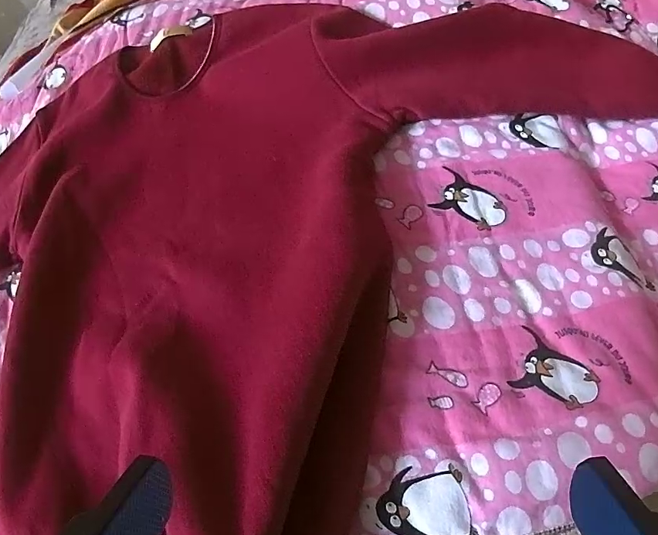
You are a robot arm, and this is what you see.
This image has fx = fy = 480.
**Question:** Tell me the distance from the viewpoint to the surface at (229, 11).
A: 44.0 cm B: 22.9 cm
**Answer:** A

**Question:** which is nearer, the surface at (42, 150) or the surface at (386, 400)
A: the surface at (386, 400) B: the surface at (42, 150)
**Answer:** A

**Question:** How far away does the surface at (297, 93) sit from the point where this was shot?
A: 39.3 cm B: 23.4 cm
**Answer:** A

